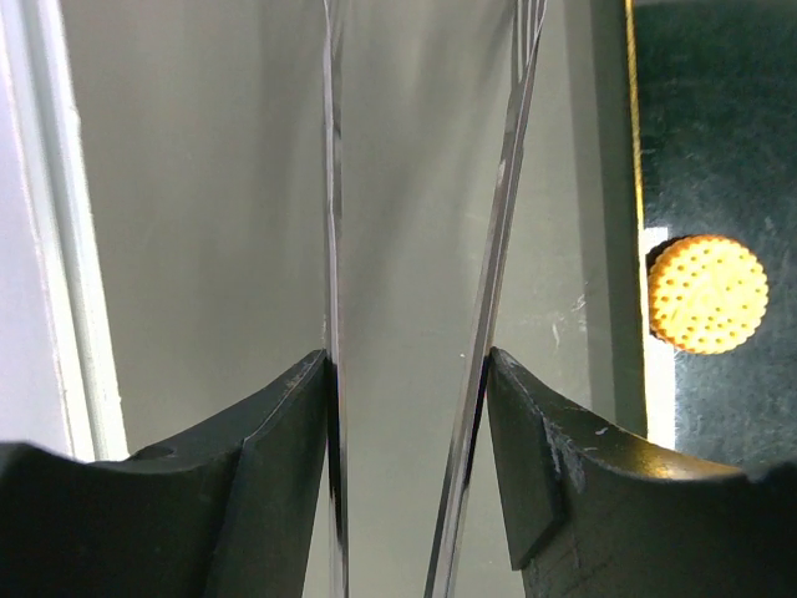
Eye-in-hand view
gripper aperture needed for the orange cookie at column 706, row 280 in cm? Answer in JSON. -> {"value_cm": 4.8}
